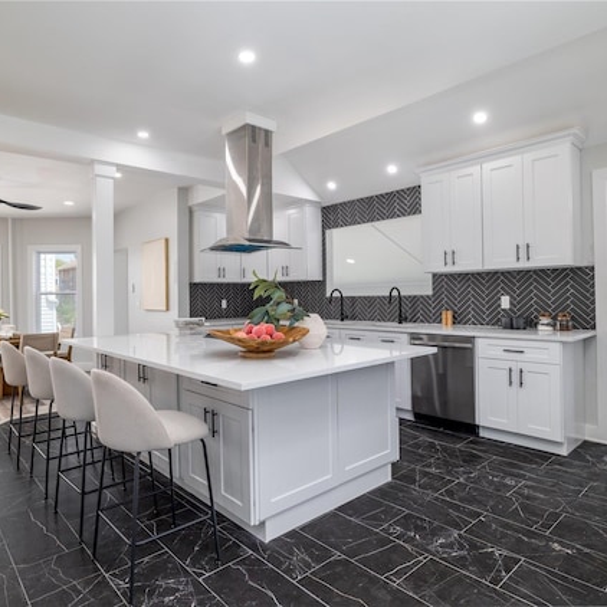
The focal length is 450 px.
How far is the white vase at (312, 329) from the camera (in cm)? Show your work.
Edge pixels: (312, 313), (312, 349)
Actual size ≈ 24.0 cm
Size in pixels = 349 − 313 = 36 px
Depth = focal length × actual size ÷ size in pixels = 450 × 24.0 ÷ 36 = 300.0 cm
